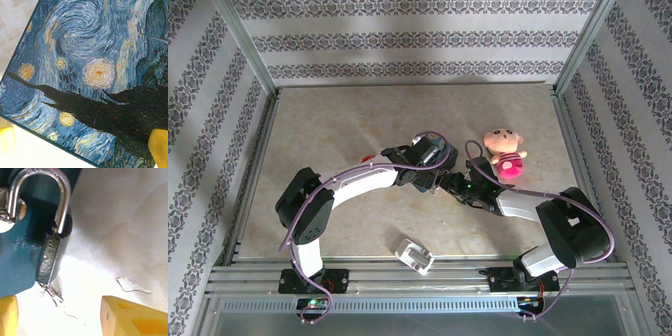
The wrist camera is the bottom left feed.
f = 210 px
**Before grasping the padlock seen at (50, 255), what lateral and vertical alignment move is needed (mm)? Leave out the unit. Use signs: + is right and up.**
-5, 14

**Under 20 mm from my fingertips to the key seen at (55, 296)?**
no

**How much farther forward along the gripper's pointing direction is the padlock seen at (50, 255) than the fingertips (mm)? Leave out the unit.**
21

